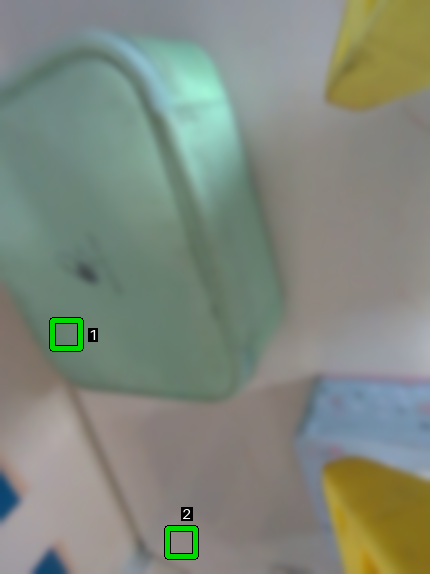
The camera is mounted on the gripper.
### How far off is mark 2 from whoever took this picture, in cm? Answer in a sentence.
Measured from the camera, mark 2 is 67.3 cm away.

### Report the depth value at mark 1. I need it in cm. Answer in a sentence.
The distance between the lens and mark 1 is 32.0 cm.

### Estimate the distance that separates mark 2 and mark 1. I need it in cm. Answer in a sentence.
A straight line from mark 2 to mark 1 would be 57.4 cm long.

